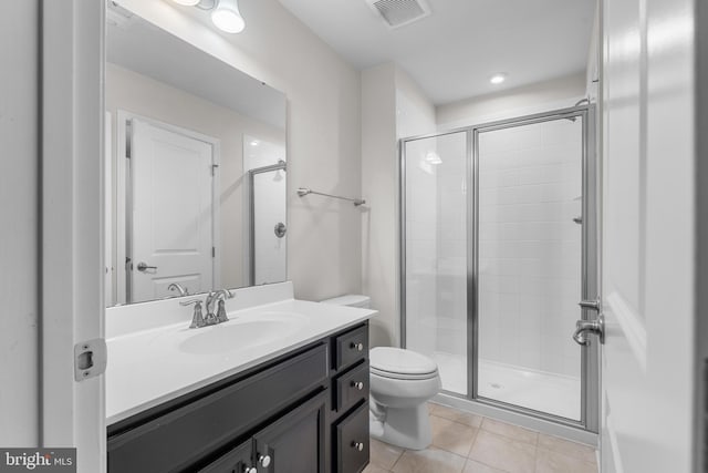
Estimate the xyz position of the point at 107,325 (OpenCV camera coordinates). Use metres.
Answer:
(-0.86, 0.31, 1.10)

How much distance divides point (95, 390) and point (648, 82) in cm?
80

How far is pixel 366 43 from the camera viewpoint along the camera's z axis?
2184 millimetres

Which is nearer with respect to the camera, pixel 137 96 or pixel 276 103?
pixel 137 96

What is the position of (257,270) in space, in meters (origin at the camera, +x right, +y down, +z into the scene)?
(-0.50, 0.18, 1.65)

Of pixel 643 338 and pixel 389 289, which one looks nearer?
pixel 643 338

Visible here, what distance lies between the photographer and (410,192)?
2508mm

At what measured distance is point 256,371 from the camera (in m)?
0.96

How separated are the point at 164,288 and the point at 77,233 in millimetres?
951

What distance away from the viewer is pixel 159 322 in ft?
4.08

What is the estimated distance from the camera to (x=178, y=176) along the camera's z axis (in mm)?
1338

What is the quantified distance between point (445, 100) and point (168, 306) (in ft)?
9.61

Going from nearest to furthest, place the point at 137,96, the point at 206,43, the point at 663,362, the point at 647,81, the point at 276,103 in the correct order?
the point at 663,362, the point at 647,81, the point at 137,96, the point at 206,43, the point at 276,103

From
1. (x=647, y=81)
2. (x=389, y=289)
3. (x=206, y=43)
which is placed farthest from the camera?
(x=389, y=289)

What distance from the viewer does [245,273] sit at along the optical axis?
159 centimetres

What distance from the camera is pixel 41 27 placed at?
402mm

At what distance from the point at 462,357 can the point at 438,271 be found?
0.67 metres

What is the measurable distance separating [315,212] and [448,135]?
121 centimetres

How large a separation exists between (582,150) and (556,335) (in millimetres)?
1351

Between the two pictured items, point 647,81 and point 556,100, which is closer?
point 647,81

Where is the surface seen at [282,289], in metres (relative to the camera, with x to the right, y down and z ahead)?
(-0.40, 0.30, 1.77)

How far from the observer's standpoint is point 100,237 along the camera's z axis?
1.54 ft

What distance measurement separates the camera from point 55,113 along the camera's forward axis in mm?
416
